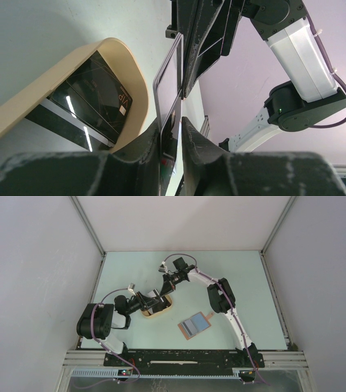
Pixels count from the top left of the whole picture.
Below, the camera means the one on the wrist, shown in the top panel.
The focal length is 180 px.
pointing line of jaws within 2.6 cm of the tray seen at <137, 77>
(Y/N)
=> N
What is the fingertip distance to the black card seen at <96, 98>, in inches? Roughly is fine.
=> ~3 in
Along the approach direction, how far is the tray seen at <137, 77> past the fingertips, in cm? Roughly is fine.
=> ~8 cm
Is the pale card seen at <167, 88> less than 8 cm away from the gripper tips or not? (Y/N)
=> Y
